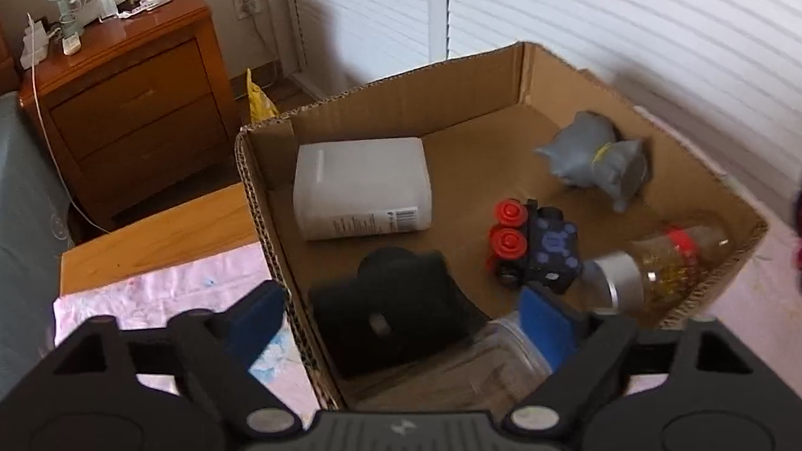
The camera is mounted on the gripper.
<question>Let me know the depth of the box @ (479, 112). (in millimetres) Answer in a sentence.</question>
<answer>In this image, the depth of the box @ (479, 112) is roughly 385 mm.</answer>
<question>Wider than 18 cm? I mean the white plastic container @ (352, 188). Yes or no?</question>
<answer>no</answer>
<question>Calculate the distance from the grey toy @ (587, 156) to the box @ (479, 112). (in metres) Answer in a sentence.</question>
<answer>The estimated distance from the box @ (479, 112) to the grey toy @ (587, 156) is 0.12 m.</answer>
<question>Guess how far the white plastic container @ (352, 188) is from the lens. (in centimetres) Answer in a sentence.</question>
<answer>From the viewpoint of this photo, the white plastic container @ (352, 188) is 27 cm away.</answer>
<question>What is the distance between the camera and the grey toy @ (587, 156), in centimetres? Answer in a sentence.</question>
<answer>In camera coordinates, the grey toy @ (587, 156) has a depth of 28 cm.</answer>
